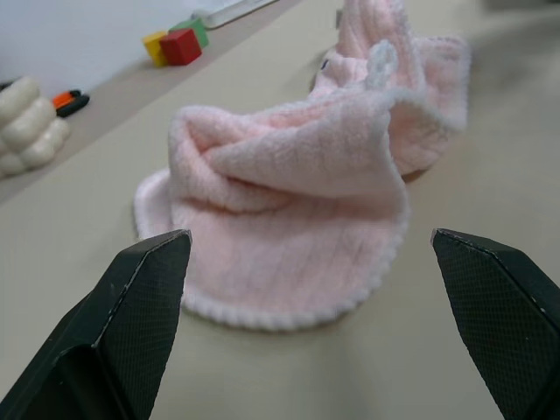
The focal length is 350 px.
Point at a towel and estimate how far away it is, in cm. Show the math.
Pixel: (297, 201)
Endpoints: (203, 106), (408, 215)
Size in pixels = sqrt((408 - 203)^2 + (215 - 106)^2) = 232 px
Actual size ≈ 13.2 cm
Distance from the camera = focal length * actual size / size in pixels = 350 * 13.2 / 232 = 19.9 cm
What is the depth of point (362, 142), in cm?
14.4
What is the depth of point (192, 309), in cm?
17.9
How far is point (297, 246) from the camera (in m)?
0.190
